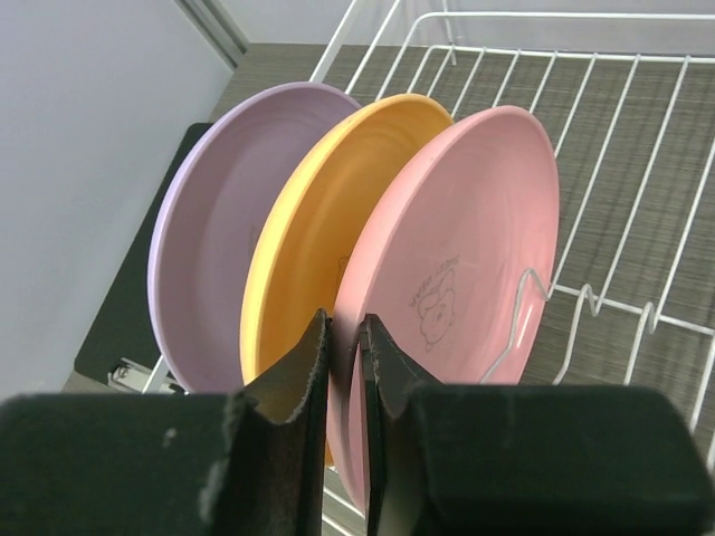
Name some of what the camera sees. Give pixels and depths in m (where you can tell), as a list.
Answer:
- lilac plate [213, 247]: 0.233 m
- tines [518, 294]

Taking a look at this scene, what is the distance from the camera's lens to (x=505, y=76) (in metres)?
0.38

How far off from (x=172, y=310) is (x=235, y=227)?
57mm

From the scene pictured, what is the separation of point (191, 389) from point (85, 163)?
33.5cm

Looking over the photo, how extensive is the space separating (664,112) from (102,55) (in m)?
0.50

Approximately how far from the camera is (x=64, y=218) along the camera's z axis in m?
0.44

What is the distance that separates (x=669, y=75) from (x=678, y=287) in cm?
16.7

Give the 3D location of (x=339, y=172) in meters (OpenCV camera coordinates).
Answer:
(-0.009, -0.045, 0.202)

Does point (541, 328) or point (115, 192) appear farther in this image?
point (115, 192)

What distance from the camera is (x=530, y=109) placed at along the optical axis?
35.5 centimetres

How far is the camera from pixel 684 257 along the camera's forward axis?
28.2 cm

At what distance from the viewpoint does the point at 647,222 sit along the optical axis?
297 millimetres

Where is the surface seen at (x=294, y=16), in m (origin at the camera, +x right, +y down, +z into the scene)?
(-0.069, -0.274, 0.469)

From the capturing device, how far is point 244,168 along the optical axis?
0.773ft

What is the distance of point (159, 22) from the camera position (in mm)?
467

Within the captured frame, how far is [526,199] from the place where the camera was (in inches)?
8.54

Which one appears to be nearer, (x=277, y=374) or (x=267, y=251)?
(x=277, y=374)
